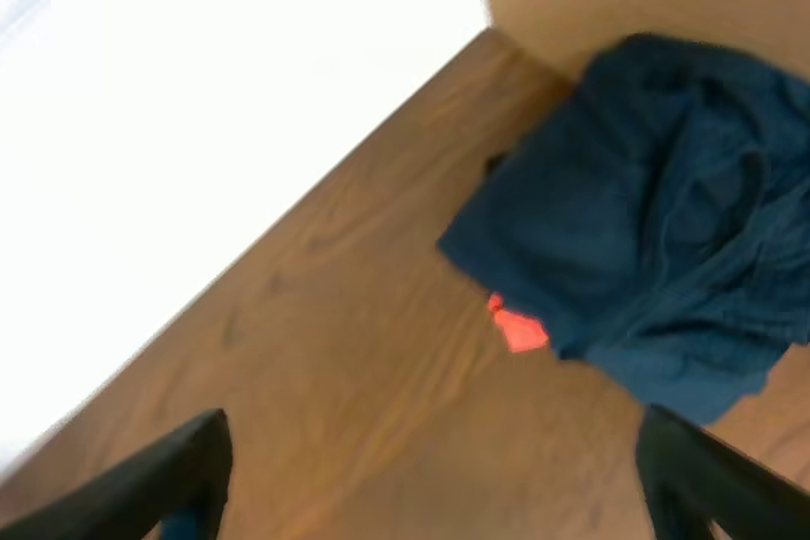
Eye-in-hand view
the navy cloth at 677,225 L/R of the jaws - Right
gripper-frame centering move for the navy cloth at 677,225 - 19.4 cm to the right, 5.8 cm down
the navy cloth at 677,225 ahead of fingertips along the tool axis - 29.3 cm
